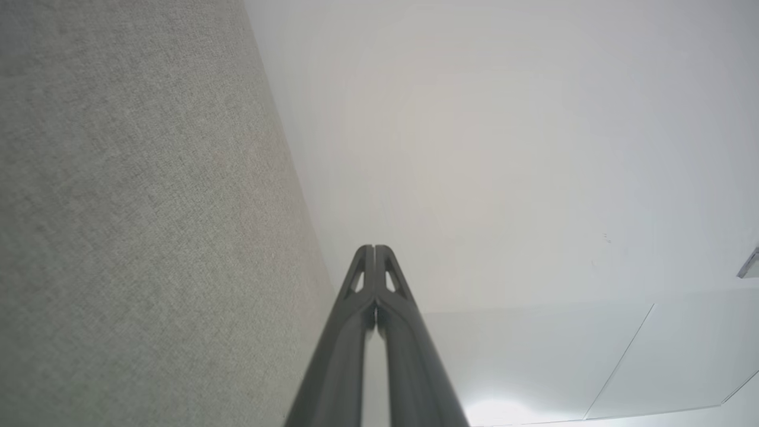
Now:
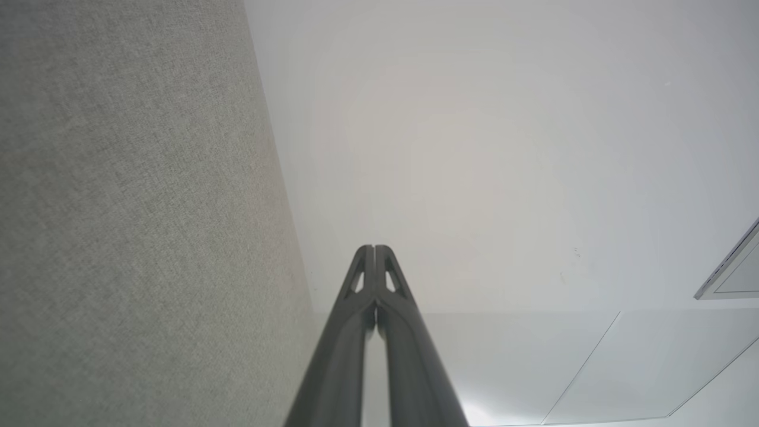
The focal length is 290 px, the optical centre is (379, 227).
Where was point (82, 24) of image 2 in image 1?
[109, 65]
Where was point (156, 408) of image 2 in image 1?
[198, 410]
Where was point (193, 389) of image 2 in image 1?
[230, 392]
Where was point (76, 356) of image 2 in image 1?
[125, 363]
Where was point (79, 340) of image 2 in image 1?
[127, 349]
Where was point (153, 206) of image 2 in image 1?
[183, 223]
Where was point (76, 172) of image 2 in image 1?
[115, 198]
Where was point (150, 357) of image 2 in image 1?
[190, 362]
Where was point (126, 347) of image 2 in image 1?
[168, 354]
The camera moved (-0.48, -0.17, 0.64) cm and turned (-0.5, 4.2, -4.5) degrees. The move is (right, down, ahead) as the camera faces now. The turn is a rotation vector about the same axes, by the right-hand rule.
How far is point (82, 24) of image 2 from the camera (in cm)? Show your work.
In image 1: (109, 65)
Lens distortion: too large to triangulate
Estimated depth: about 11.9 cm
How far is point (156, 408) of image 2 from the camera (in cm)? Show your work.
In image 1: (198, 410)
Lens distortion: too large to triangulate
Estimated depth: about 15.9 cm
